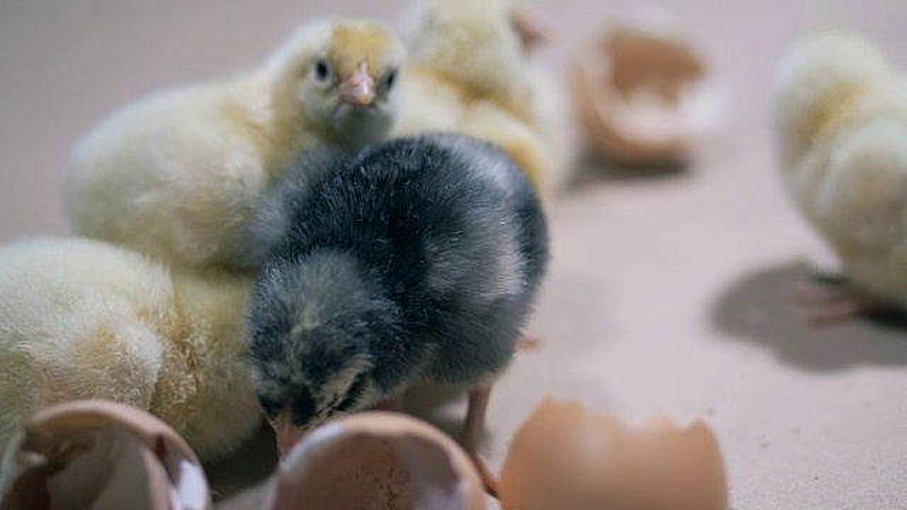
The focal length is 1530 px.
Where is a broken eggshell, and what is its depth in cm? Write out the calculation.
Pixel: (646, 92)
Edges: (595, 33), (695, 149)
Size in pixels = √((695 - 595)² + (149 - 33)²) = 153 px
Real size ≈ 5.0 cm
Depth = focal length · real size / size in pixels = 1530 · 5.0 / 153 = 50.0 cm
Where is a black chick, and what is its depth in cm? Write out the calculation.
Pixel: (393, 278)
Edges: (257, 380), (526, 179)
Size in pixels = √((526 - 257)² + (380 - 179)²) = 336 px
Real size ≈ 6.7 cm
Depth = focal length · real size / size in pixels = 1530 · 6.7 / 336 = 30.5 cm
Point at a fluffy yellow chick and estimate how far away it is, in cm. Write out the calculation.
Pixel: (228, 142)
Edges: (75, 230), (401, 48)
Size in pixels = √((401 - 75)² + (230 - 48)²) = 373 px
Real size ≈ 8.1 cm
Depth = focal length · real size / size in pixels = 1530 · 8.1 / 373 = 33.2 cm
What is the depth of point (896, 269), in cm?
36.5
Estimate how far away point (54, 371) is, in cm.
29.6
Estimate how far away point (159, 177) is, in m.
0.325
